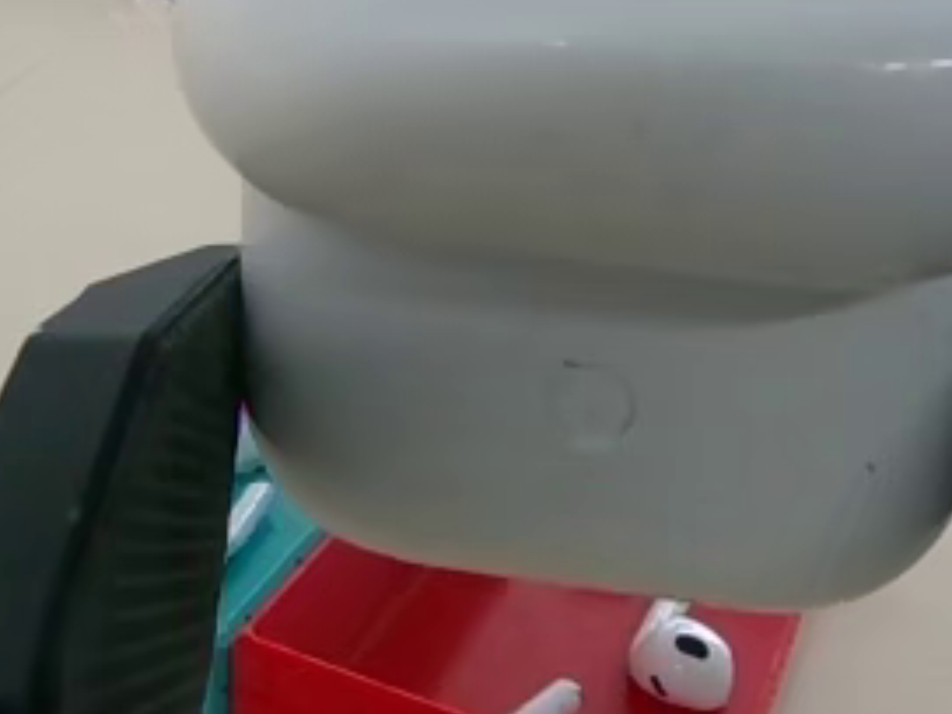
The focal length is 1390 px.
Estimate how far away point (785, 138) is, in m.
0.075
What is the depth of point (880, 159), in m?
0.076
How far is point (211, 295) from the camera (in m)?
0.091
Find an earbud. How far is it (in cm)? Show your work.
Position in the image: (684, 659)
Endpoints: (637, 634), (731, 681)
Apparent size = sqrt((731 - 637)^2 + (681 - 634)^2) = 105 px
Physical size ≈ 2.1 cm
Distance = focal length * physical size / apparent size = 1390 * 2.1 / 105 = 27.8 cm
